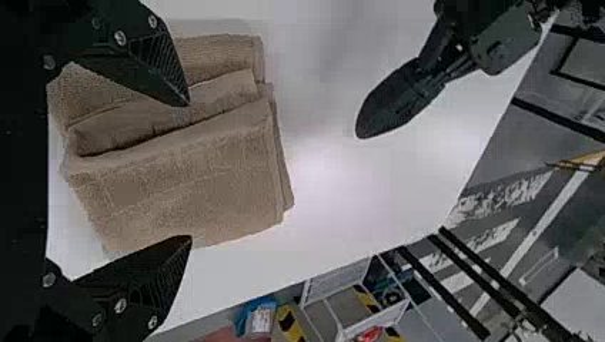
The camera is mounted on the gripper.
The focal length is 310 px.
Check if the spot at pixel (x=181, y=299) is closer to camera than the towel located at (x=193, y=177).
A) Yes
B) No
B
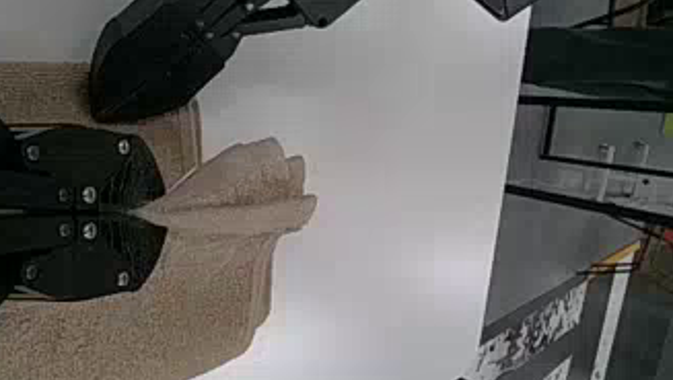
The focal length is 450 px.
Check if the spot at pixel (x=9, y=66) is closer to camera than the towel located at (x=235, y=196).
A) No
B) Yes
B
